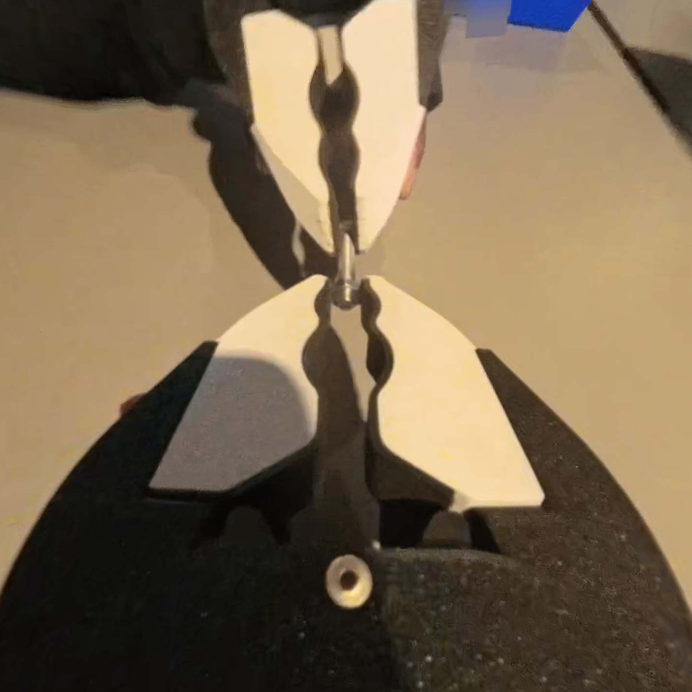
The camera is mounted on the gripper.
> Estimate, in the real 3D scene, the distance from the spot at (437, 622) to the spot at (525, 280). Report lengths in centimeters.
They're about 24 cm apart.
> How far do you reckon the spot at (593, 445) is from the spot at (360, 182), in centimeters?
Close to 18 cm.
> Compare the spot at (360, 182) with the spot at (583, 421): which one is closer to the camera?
The spot at (360, 182) is nearer.
